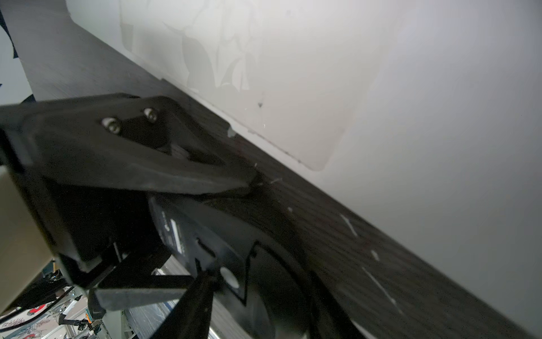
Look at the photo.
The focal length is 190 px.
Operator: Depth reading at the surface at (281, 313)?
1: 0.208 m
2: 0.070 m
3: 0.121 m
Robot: 2
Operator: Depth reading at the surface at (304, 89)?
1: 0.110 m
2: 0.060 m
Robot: 2
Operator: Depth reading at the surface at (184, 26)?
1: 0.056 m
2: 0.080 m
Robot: 2
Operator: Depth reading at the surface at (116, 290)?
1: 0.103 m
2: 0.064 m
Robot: 1
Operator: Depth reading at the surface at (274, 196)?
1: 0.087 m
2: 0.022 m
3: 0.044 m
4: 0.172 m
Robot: 1
